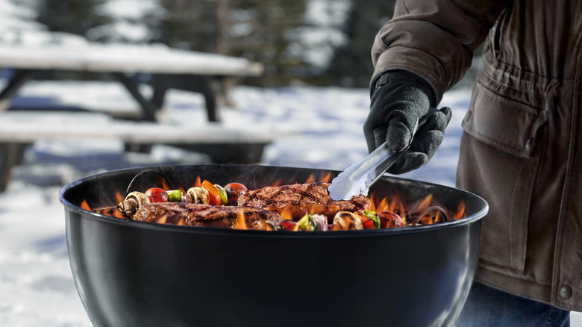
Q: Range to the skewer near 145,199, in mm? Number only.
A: 1208
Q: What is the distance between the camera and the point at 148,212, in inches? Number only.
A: 44.0
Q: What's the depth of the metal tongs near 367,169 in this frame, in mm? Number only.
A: 1140
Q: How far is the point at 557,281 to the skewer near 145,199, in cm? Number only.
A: 62.0
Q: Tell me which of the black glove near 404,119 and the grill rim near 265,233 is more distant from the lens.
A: black glove
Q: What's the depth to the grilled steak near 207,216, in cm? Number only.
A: 108.8
